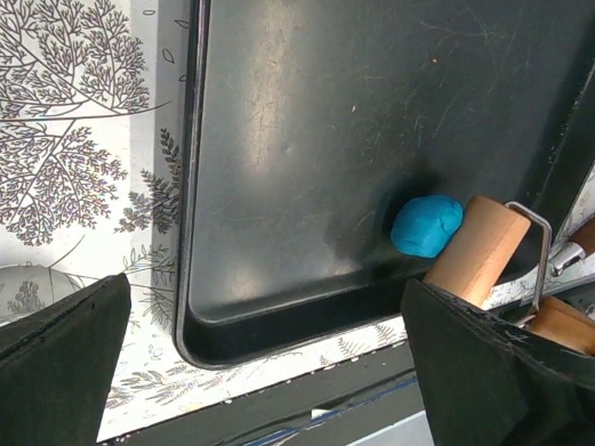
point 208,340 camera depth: 280 mm
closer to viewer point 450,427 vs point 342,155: point 450,427
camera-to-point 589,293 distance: 601 mm
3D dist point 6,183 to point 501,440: 192 mm
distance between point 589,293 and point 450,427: 580 mm
